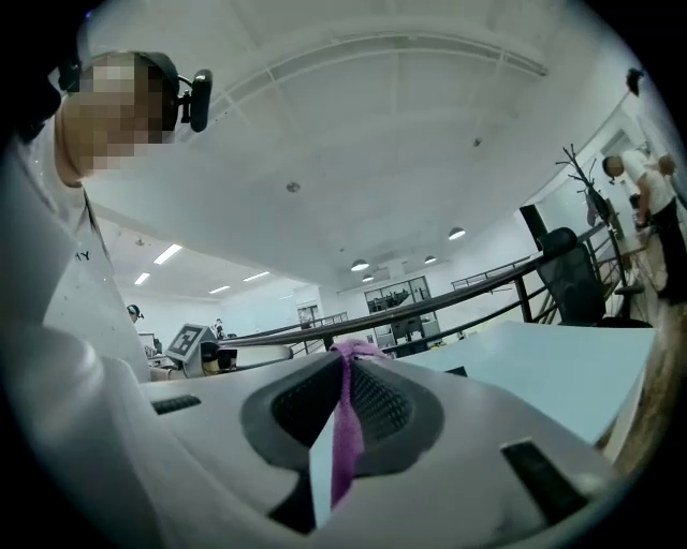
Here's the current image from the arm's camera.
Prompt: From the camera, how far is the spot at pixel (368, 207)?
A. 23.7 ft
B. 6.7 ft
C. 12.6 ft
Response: C.

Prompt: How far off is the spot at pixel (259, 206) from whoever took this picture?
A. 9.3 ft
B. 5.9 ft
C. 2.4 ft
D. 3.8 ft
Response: A.

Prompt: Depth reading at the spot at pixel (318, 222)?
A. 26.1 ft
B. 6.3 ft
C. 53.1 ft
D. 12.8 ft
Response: D.

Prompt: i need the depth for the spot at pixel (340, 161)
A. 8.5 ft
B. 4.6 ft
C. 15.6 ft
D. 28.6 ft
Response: A.

